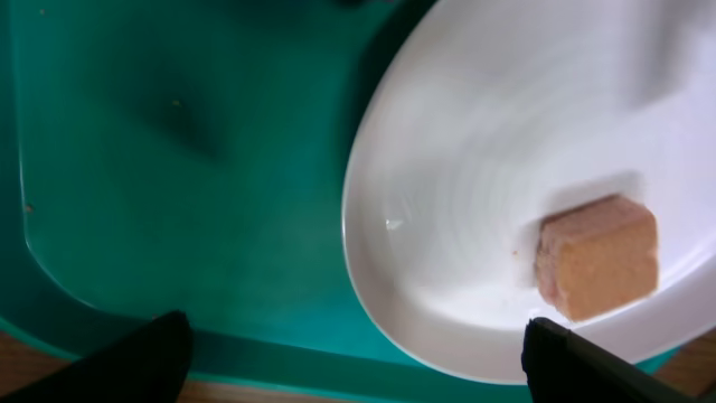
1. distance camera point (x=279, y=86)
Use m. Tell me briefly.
Measured from the camera, point (x=279, y=86) is 0.114 metres away.
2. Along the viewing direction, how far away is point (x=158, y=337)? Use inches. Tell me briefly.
Relative to the camera, point (x=158, y=337) sits at a depth of 3.1 inches.
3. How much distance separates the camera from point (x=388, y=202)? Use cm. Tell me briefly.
Point (x=388, y=202) sits 13.2 centimetres from the camera.
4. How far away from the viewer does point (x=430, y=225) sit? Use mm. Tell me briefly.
Point (x=430, y=225) is at a depth of 142 millimetres.
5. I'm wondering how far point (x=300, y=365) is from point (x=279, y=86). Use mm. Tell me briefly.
Point (x=279, y=86) and point (x=300, y=365) sit about 127 millimetres from each other.
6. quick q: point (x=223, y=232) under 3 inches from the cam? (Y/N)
N
